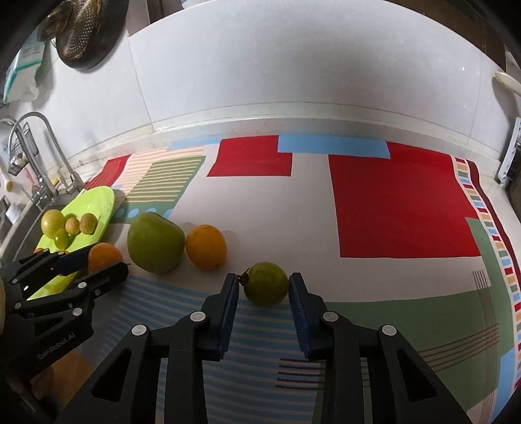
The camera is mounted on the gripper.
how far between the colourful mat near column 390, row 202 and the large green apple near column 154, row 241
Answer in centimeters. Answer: Approx. 22.0 cm
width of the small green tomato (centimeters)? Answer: Approx. 2.7 cm
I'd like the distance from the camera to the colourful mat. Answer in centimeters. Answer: Approx. 17.9 cm
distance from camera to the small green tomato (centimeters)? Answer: Approx. 10.8 cm
